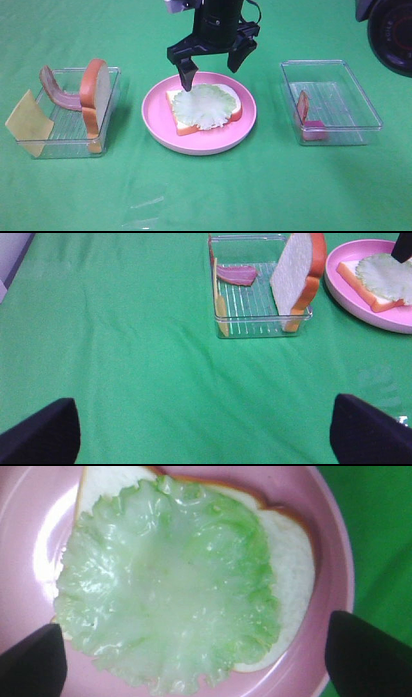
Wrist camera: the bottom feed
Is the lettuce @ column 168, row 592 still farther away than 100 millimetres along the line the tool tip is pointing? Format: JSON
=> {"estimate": false}
